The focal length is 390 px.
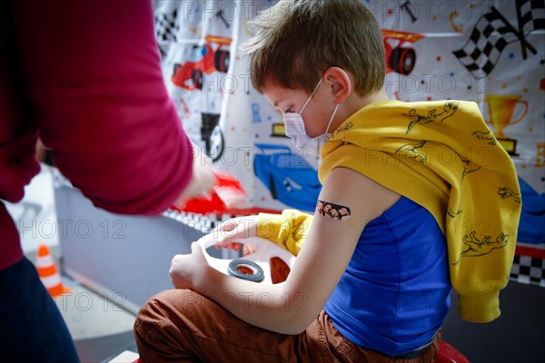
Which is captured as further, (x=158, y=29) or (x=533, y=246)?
(x=158, y=29)

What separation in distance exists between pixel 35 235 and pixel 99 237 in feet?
3.37

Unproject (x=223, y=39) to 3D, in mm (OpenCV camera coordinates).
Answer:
(-162, -475, 1312)

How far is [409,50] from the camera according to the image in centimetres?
106

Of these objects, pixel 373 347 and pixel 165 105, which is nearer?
pixel 165 105

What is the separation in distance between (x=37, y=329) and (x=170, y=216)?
3.21 ft

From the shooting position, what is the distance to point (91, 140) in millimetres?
440

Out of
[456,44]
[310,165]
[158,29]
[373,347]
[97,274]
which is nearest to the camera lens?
[373,347]

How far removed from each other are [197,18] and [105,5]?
1.04 meters

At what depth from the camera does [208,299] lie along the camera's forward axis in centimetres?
78

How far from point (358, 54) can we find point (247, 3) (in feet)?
2.11

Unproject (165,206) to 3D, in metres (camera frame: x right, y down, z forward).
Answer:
(-0.14, 0.03, 0.52)

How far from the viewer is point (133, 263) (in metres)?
1.73

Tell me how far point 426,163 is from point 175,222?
3.61ft

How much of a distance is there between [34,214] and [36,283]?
2871 mm

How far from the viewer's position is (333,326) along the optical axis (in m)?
0.77

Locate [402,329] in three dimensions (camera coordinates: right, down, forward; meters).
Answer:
(0.23, 0.27, 0.71)

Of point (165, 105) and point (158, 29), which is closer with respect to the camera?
point (165, 105)

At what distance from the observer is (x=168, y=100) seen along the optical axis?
0.50 m

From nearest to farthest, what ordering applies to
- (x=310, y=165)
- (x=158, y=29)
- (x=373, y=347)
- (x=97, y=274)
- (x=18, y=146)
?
(x=18, y=146) → (x=373, y=347) → (x=310, y=165) → (x=158, y=29) → (x=97, y=274)

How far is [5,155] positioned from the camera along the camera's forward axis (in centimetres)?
45

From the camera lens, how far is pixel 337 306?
771 millimetres

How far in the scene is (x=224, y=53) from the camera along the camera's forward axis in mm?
1311
